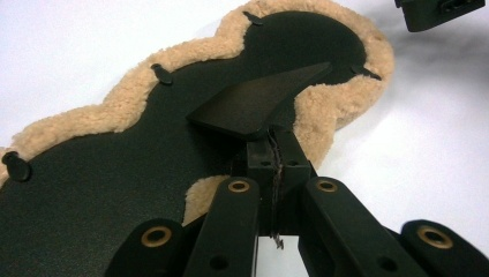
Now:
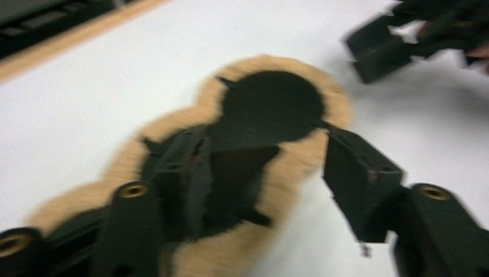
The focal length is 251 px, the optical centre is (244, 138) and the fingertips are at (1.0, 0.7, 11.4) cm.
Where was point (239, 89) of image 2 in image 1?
[264, 25]
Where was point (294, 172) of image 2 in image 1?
[330, 116]
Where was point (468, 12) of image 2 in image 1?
out of view
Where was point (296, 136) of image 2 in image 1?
[332, 80]
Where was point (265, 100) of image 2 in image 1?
[295, 40]
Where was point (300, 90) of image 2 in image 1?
[335, 33]
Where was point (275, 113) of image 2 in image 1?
[306, 54]
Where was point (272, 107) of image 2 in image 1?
[303, 48]
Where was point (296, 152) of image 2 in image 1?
[333, 96]
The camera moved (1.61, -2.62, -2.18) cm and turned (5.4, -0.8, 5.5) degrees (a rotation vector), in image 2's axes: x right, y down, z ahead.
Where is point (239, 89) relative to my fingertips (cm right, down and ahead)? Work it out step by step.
Same point in image 1: (264, 25)
Lens distortion: small
Without the rotation = (264, 25) rotated by (-5.4, 0.8, -5.5) degrees = (257, 51)
Shift in y = 51 - 89 = -38 px
Pixels from centre = 51 - 138 = -87 px
Depth = (focal length * move down - pixels from centre * move ahead) / shift = (251 * (-2.62) - (-87) * (-2.18)) / (-38) = (-657.62 - 189.66) / (-38) = -847.28 / (-38) = 22.3 cm
Right of the camera = (x - centre x) * depth / focal length = (239 - 244) * 22.3 / 251 = -0.4 cm
Down from the camera = (y - centre y) * depth / focal length = (89 - 138) * 22.3 / 251 = -4.4 cm
Offset = (right, down, depth) - fingertips = (-0.4, -4.4, 22.3) - (1.0, 0.7, 11.4) = (-1.4, -5.1, 10.9) cm
Between the fingers? no
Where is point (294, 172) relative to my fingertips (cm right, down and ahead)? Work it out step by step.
Same point in image 1: (330, 116)
Lens distortion: small
Without the rotation = (330, 116) rotated by (-5.4, 0.8, -5.5) degrees = (332, 131)
Shift in y = 131 - 172 = -41 px
Pixels from centre = 131 - 138 = -7 px
Depth = (focal length * move down - pixels from centre * move ahead) / shift = (251 * (-2.62) - (-7) * (-2.18)) / (-41) = (-657.62 - 15.26) / (-41) = -672.88 / (-41) = 16.4 cm
Right of the camera = (x - centre x) * depth / focal length = (294 - 244) * 16.4 / 251 = 3.3 cm
Down from the camera = (y - centre y) * depth / focal length = (172 - 138) * 16.4 / 251 = 2.2 cm
Offset = (right, down, depth) - fingertips = (3.3, 2.2, 16.4) - (1.0, 0.7, 11.4) = (2.3, 1.5, 5.0) cm
Between the fingers? no
